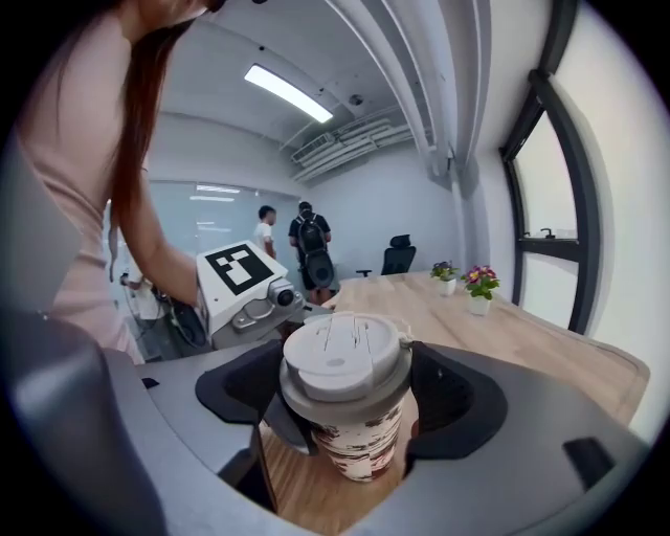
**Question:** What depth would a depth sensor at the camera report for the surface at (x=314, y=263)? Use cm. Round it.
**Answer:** approximately 210 cm

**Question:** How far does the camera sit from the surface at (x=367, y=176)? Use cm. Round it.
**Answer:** approximately 286 cm

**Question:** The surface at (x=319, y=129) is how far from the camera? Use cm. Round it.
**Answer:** approximately 254 cm

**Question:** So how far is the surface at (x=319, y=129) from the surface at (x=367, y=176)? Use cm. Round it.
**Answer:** approximately 137 cm

